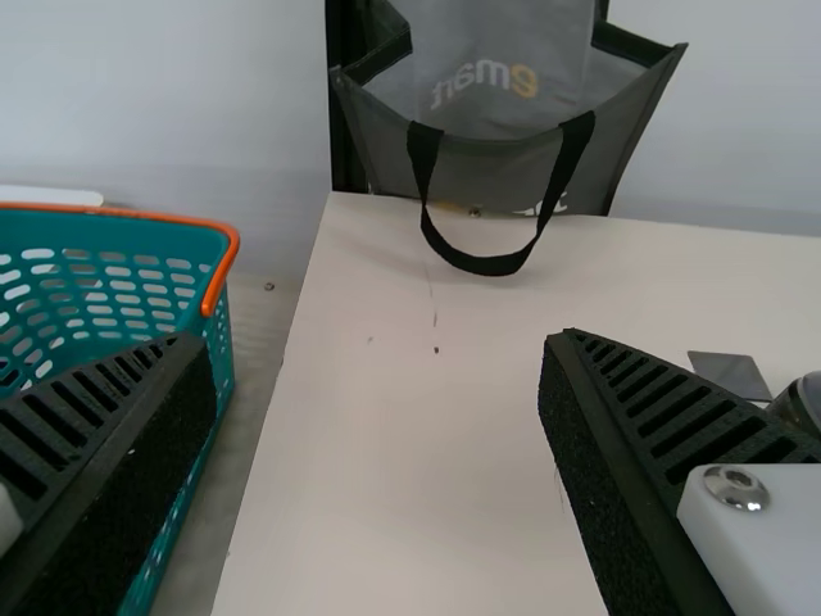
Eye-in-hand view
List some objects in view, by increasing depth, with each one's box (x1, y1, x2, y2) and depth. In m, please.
1. teal plastic basket: [0, 203, 239, 616], 0.511 m
2. gray shopping bag: [331, 0, 686, 276], 0.632 m

